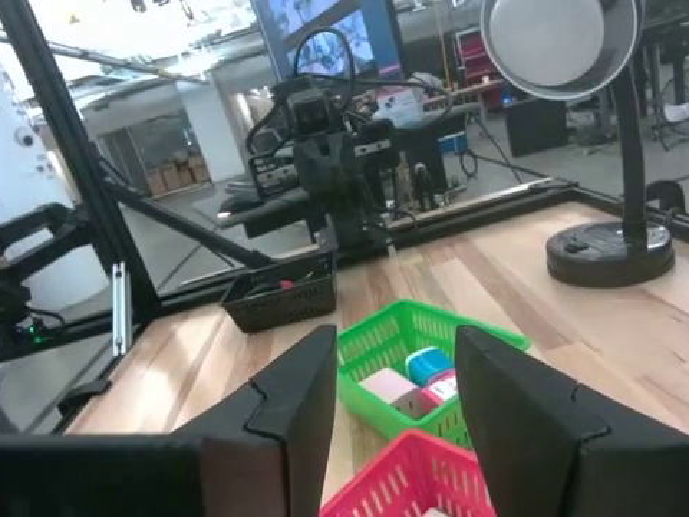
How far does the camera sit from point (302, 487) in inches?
2.73

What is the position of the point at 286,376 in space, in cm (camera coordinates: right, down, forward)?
(-1.0, 1.9, 7.7)

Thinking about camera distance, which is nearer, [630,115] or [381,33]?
[630,115]

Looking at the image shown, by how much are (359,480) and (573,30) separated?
371mm

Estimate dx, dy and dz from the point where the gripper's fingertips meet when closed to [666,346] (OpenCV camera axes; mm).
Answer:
(246, 52, 257)

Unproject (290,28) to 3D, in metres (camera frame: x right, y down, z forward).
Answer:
(-0.157, -0.671, 1.358)

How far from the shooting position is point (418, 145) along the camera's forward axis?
122.5cm

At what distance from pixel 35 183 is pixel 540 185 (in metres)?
4.021

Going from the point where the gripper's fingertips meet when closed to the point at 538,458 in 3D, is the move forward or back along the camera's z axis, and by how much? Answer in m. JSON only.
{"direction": "back", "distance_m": 0.042}

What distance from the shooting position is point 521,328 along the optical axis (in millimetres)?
451

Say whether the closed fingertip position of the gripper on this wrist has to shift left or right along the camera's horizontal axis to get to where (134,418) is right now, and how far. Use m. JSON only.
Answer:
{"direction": "left", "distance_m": 0.237}

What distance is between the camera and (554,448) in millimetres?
63

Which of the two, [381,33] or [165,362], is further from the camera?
[381,33]

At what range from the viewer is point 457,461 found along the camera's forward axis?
9.72 inches

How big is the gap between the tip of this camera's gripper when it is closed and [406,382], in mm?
277

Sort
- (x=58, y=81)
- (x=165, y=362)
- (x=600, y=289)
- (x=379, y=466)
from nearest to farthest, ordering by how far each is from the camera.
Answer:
(x=379, y=466)
(x=600, y=289)
(x=165, y=362)
(x=58, y=81)

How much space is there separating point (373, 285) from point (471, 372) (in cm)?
56.7

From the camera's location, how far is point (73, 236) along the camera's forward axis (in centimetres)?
78.8

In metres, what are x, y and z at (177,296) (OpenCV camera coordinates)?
(-0.288, 0.066, 0.806)

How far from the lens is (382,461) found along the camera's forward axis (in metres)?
0.250

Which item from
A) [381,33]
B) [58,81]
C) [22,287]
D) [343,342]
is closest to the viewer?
[343,342]

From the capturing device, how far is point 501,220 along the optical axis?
0.768 m

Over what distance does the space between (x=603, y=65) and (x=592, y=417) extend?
41.0cm

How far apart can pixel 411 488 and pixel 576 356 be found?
21.0 cm

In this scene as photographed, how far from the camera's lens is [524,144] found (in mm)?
3735

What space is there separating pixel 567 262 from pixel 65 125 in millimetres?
705

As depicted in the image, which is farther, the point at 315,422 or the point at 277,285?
the point at 277,285
